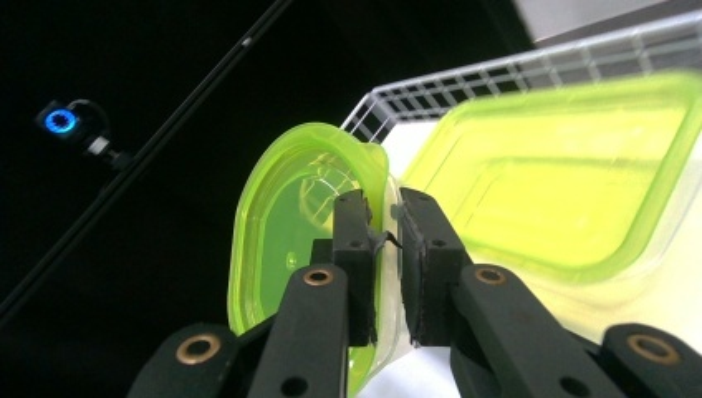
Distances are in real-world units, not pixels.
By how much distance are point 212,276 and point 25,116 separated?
674mm

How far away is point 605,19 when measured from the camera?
1507mm

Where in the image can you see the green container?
[570,181]

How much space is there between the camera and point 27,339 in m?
0.964

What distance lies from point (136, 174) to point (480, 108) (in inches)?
41.68

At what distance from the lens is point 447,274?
8.1 centimetres

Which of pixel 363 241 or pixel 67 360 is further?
pixel 67 360

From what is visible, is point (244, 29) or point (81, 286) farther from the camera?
point (244, 29)

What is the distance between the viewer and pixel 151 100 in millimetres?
1045

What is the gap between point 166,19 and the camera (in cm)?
103.9

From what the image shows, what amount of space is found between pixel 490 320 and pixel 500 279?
1.5 centimetres

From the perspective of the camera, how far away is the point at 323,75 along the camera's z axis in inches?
52.79

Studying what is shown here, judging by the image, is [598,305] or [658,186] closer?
[658,186]

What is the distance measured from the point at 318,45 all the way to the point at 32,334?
48.49 inches

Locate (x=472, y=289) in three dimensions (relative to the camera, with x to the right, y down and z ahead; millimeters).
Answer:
(24, 17, 69)

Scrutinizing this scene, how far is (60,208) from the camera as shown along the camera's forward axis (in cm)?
96.8

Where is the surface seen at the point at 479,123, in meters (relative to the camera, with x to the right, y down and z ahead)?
(0.086, -0.050, 0.241)

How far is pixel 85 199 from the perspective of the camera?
0.994 m
